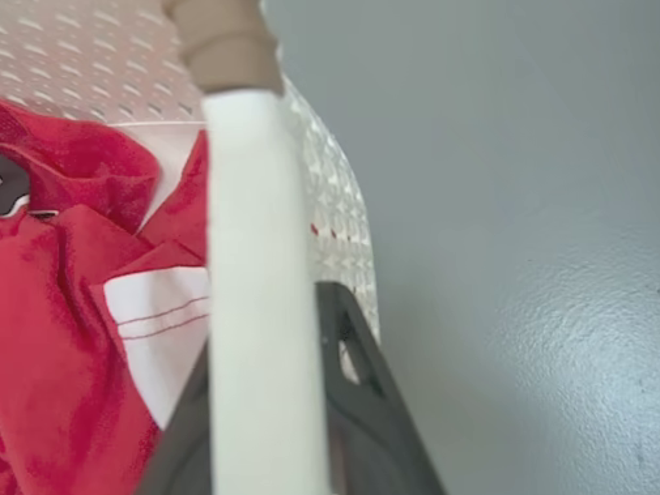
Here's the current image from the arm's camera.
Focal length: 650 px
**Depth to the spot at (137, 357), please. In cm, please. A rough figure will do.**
16 centimetres

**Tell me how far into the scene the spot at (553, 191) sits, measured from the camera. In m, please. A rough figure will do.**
0.31 metres

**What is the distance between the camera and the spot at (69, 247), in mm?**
185 millimetres

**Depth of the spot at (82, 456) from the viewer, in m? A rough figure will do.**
0.17 metres

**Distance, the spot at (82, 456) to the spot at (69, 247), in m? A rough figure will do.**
0.06 metres

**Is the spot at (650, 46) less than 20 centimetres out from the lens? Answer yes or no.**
no

